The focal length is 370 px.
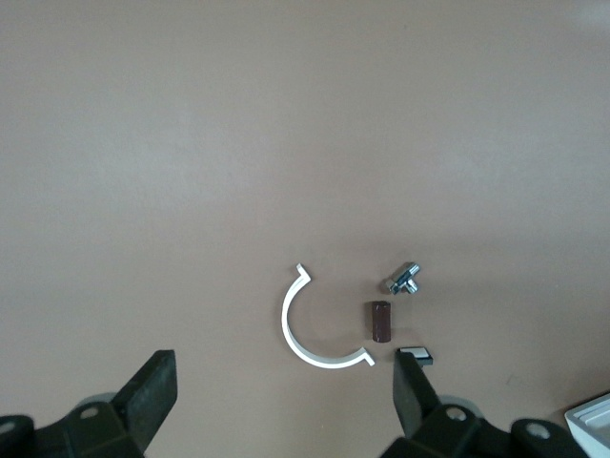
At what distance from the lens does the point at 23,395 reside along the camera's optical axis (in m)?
0.591

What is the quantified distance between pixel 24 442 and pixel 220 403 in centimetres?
56.0

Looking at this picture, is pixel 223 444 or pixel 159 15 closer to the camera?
pixel 159 15

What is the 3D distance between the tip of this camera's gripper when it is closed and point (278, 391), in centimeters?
48.9

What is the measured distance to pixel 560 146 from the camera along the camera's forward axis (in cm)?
59.0

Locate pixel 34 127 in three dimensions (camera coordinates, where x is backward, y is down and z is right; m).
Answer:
(-0.552, -0.159, -0.412)

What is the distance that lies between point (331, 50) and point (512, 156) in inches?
13.11

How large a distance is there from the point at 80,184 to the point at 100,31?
0.230m

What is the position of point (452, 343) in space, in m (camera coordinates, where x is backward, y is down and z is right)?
(-0.614, 0.185, 0.241)

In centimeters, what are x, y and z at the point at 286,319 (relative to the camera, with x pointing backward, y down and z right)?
(-58.4, 13.6, -3.4)

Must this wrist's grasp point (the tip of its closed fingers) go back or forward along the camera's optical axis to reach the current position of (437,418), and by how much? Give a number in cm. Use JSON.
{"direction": "back", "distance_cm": 5.6}

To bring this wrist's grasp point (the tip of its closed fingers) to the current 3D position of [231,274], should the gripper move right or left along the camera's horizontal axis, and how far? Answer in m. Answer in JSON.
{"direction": "left", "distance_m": 0.112}

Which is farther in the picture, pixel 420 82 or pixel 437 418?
pixel 420 82

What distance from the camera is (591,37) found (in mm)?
576

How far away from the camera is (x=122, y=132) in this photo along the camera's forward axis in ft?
1.831

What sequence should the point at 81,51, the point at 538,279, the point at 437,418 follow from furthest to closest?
the point at 538,279 > the point at 81,51 > the point at 437,418

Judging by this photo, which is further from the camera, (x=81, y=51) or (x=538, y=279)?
(x=538, y=279)

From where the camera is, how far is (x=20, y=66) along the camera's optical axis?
1.781 feet

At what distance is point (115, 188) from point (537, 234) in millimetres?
677

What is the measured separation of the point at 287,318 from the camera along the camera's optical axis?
0.597 m

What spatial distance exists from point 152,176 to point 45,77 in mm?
211

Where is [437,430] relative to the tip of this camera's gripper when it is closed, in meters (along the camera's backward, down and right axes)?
(0.063, -0.008, 0.046)

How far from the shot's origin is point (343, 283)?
59.6 cm

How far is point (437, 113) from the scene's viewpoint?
0.577 metres

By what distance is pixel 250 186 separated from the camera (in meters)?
0.575

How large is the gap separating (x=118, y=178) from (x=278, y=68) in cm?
29.8

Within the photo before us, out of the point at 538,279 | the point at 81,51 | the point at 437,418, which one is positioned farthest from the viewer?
the point at 538,279
